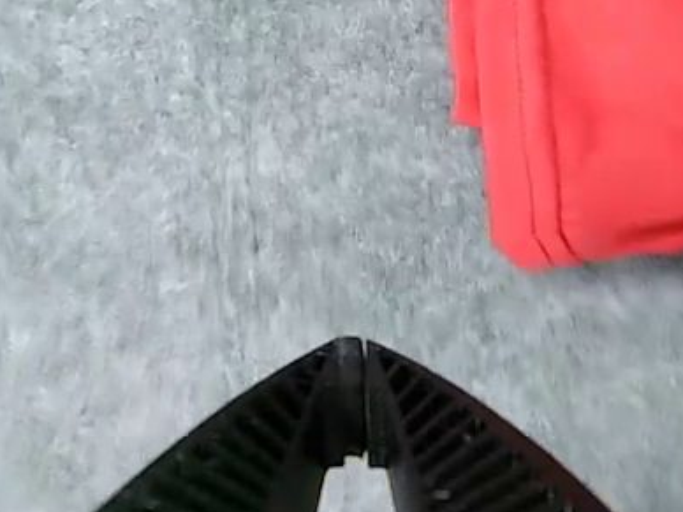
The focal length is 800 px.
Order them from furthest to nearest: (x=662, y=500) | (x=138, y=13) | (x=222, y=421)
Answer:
(x=138, y=13) → (x=662, y=500) → (x=222, y=421)

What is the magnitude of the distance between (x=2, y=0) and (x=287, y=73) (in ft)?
0.318

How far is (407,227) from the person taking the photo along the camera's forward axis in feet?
0.718

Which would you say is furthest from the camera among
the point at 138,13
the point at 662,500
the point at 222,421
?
the point at 138,13

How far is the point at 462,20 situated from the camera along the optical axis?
206 mm

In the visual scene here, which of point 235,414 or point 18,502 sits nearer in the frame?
point 235,414

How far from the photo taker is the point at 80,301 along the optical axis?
0.252 meters

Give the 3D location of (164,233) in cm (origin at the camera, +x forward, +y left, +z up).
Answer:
(24.2, 5.2, 0.7)

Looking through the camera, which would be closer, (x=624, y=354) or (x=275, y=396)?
(x=275, y=396)

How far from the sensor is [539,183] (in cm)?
19.3

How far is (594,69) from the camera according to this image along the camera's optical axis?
0.190 m

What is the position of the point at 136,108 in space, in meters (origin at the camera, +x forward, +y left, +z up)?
(0.243, 0.061, 0.044)

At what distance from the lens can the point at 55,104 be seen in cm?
25.1

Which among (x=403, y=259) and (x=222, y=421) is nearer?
(x=222, y=421)

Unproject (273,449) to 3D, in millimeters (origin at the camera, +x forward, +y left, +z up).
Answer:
(107, 9, -25)

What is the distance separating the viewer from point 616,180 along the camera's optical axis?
186 mm

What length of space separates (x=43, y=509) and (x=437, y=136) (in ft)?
0.551

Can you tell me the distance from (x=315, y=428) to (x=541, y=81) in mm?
116

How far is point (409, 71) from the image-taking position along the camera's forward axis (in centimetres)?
21.7

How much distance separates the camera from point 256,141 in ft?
0.761

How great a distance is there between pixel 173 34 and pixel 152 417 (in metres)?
0.114

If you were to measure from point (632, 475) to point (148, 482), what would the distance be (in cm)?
14.6
